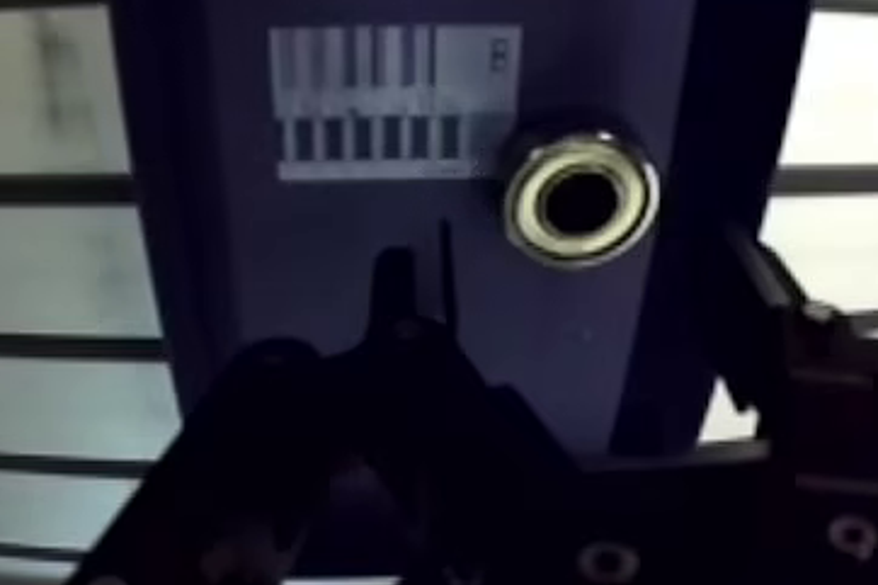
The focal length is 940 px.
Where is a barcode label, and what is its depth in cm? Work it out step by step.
Pixel: (391, 95)
Endpoints: (273, 104), (516, 100)
Apparent size = √((516 - 273)² + (104 - 100)²) = 243 px
True size ≈ 5.0 cm
Distance from the camera = focal length × true size / apparent size = 940 × 5.0 / 243 = 19.3 cm
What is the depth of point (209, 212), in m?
0.200
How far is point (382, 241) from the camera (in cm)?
21.0
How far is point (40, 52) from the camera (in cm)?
18.8
